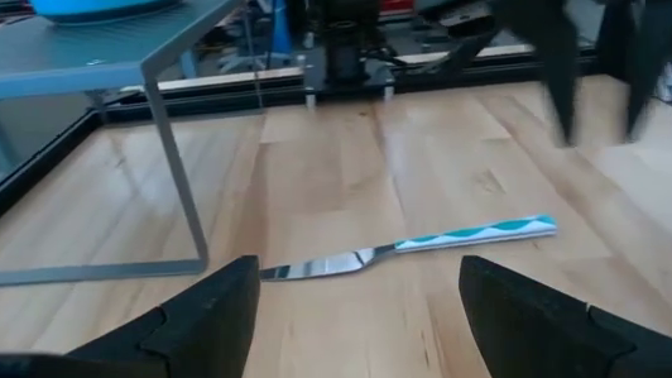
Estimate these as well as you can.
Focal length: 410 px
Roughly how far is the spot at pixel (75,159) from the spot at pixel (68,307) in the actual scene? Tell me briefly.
Estimated: 0.273 metres.
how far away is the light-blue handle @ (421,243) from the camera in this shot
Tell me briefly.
About 0.300 metres.
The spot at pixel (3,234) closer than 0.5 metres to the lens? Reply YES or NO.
YES
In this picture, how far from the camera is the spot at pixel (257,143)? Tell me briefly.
Depth: 0.483 metres.
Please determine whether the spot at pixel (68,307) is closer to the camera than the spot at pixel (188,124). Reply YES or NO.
YES
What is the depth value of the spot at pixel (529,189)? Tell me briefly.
Roughly 0.358 metres.
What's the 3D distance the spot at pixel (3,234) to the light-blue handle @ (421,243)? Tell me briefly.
Roughly 0.376 metres in a straight line.
